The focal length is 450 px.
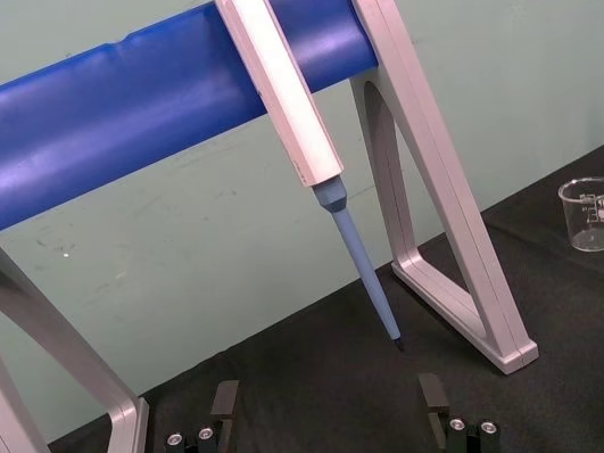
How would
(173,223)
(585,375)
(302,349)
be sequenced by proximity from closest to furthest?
(585,375) < (302,349) < (173,223)

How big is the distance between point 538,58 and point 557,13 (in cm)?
7.5

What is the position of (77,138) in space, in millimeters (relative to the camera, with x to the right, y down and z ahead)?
(-123, -48, 249)

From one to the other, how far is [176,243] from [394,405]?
1.463 feet

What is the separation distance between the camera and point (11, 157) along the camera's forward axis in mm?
248

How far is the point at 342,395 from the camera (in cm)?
30.9

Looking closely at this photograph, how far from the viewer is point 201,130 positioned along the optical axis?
257mm

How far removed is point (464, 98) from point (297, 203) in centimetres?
31.5

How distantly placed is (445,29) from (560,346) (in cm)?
54.6

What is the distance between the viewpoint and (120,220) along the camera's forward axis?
0.62m

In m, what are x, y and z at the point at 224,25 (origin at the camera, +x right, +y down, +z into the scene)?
(-0.043, -0.113, 0.253)

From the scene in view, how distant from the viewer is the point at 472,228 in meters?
0.25

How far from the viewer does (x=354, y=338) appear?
1.177 feet

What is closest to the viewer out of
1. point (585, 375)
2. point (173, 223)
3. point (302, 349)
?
point (585, 375)

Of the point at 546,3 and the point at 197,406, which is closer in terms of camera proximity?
the point at 197,406

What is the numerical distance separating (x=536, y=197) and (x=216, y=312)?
1.557ft

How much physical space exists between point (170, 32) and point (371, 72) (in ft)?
0.38

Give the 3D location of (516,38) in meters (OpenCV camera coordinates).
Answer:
(0.342, -0.301, 0.704)

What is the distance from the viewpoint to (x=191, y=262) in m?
0.66

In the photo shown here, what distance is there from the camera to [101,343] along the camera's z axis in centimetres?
66.6

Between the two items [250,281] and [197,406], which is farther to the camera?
[250,281]

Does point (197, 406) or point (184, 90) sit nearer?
point (184, 90)

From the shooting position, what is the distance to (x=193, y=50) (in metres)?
0.25
